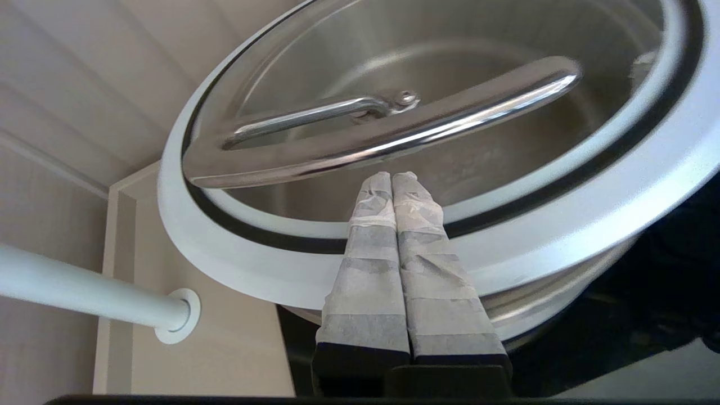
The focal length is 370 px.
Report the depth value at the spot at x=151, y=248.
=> 0.449 m
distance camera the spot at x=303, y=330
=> 0.336 m
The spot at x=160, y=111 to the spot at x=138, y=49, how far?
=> 0.082 m
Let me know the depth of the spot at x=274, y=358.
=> 0.332 m
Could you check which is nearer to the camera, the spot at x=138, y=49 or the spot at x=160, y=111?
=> The spot at x=138, y=49
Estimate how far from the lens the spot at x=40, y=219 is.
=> 0.425 m
